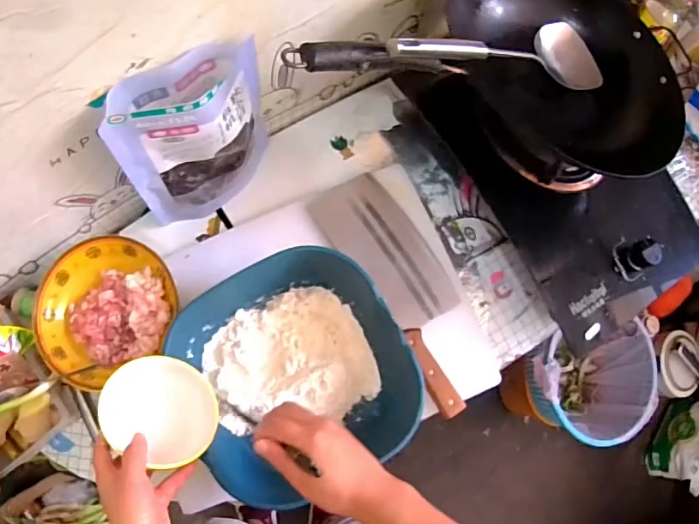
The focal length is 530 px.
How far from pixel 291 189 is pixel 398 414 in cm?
32.5

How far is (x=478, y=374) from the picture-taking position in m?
0.650

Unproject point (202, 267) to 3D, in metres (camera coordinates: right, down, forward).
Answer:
(-0.182, 0.005, 0.644)

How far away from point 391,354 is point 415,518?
0.223 meters

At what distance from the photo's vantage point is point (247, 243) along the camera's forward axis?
66.5 centimetres

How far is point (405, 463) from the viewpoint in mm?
1311

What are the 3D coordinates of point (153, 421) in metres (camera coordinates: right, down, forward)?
(-0.177, 0.144, 0.443)

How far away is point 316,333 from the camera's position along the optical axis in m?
0.627

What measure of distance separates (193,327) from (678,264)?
66.5 centimetres

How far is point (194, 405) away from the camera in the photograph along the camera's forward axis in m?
0.467

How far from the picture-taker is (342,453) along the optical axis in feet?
1.383

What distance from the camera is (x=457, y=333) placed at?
0.662m

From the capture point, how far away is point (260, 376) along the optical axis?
610mm

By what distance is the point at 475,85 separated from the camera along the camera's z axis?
653 millimetres

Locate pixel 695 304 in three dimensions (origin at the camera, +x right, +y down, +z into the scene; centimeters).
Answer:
(103.9, 5.2, 132.8)
